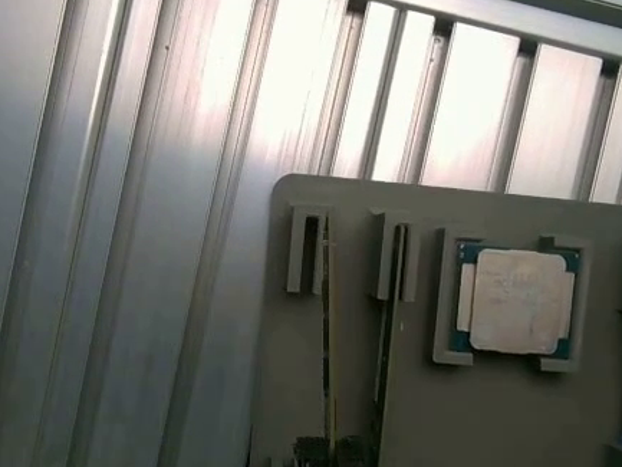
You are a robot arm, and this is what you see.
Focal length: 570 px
How far back from the lens is the square silver CPU chip @ (514, 301), in meters? A rough figure will do. Leave out the unit. 0.24
What's the camera depth reading for pixel (73, 101), in meters? A rough figure will do. Leave out the unit. 0.25
Give me the range from the camera to pixel (203, 450). Use meters. A rough figure will do. Leave out the unit. 0.24
Tell me the distance from the viewpoint to pixel (184, 85). Use meters. A rough figure will do. Leave out the unit. 0.25
